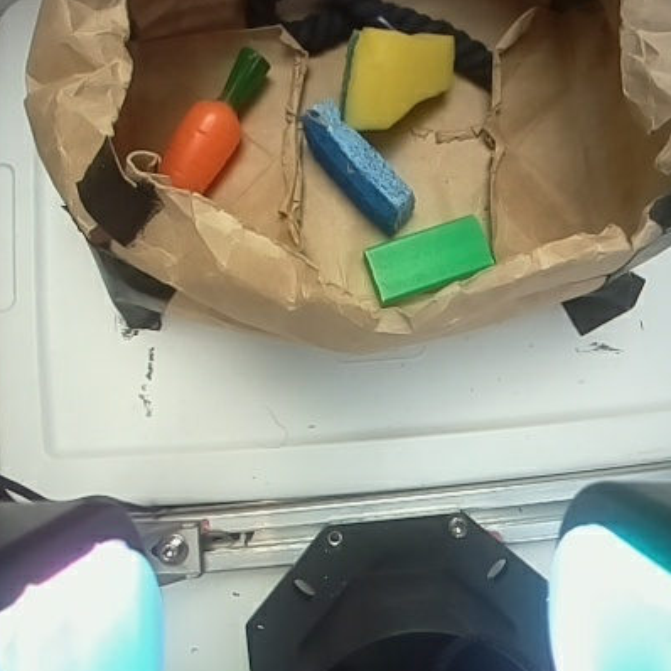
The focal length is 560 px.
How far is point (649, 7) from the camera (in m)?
0.20
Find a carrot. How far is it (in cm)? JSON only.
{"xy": [203, 144], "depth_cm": 27.9}
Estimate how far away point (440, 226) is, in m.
0.28
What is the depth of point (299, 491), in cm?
28.6
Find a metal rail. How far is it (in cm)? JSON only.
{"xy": [496, 509], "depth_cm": 28.3}
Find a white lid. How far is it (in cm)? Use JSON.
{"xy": [378, 402], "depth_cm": 28.8}
